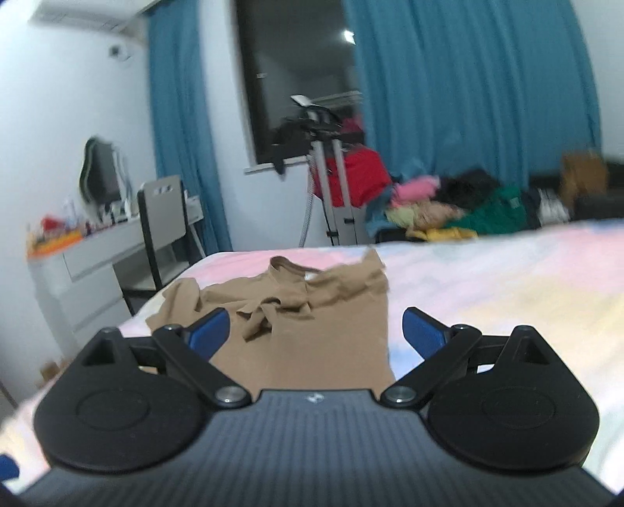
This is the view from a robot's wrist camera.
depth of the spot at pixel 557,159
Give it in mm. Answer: Approximately 1291 millimetres.
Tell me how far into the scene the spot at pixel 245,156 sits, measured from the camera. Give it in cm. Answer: Approximately 188.7 centimetres.
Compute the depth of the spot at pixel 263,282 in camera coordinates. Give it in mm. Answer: Approximately 544 millimetres.
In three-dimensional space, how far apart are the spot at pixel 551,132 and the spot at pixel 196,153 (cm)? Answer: Approximately 240.6 centimetres.
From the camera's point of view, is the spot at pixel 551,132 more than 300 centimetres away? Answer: No.
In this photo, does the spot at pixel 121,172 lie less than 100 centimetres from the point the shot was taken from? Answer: No.
